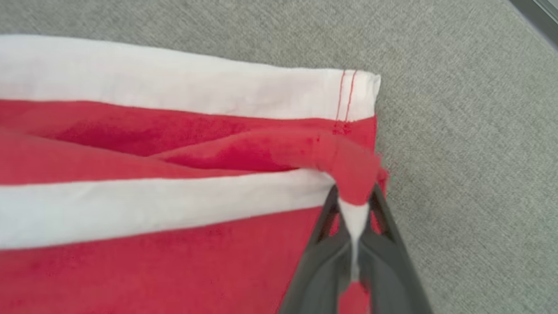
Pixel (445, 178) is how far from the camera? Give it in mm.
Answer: 159 mm
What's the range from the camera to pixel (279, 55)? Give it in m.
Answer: 0.165 m
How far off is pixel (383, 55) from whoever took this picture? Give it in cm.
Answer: 16.6 cm
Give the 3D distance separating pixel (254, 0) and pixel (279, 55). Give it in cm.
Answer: 2.9 cm
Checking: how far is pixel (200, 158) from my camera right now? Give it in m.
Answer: 0.150 m
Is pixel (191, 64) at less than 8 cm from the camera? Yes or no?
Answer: no
